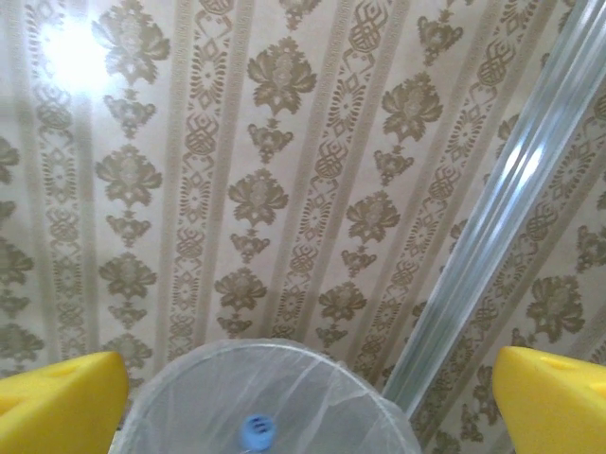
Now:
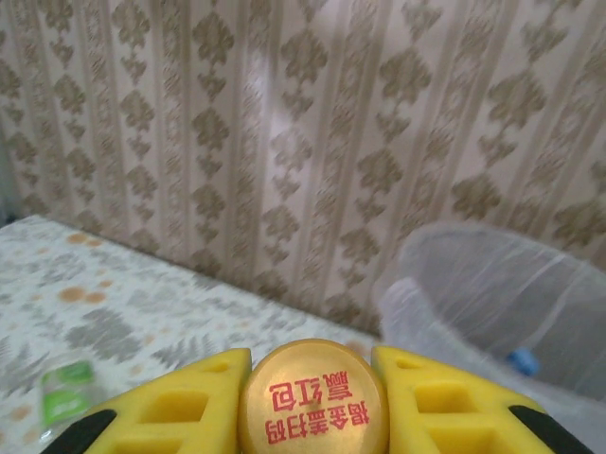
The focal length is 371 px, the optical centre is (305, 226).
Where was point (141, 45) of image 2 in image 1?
out of view
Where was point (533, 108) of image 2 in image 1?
[277, 206]
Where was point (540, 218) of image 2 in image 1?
[306, 301]
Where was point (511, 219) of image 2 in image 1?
[281, 306]
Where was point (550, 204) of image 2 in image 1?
[313, 289]
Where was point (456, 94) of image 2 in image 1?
[195, 194]
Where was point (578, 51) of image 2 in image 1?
[306, 153]
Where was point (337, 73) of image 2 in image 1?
[39, 174]
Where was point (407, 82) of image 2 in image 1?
[134, 184]
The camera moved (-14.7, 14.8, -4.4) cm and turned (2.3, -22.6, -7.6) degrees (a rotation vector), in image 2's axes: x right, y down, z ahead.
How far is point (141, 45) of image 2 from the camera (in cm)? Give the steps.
Match in image 1: out of view, so can't triangulate
Depth ≈ 57.7 cm
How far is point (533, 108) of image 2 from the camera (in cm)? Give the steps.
Match in image 1: (277, 206)
Lens distortion: small
Corrected for the turn = (277, 206) rotated by (-2.3, 22.6, 7.6) degrees = (429, 227)
Disparity in y = 227 - 108 = 119 px
Pixels from centre = 227 - 226 = 1 px
Depth = (focal length · move down - pixels from centre · move ahead) / disparity = (371 · 14.8 - 1 · (-4.4)) / 119 = (5490.8 - (-4.4)) / 119 = 5495.2 / 119 = 46.2 cm
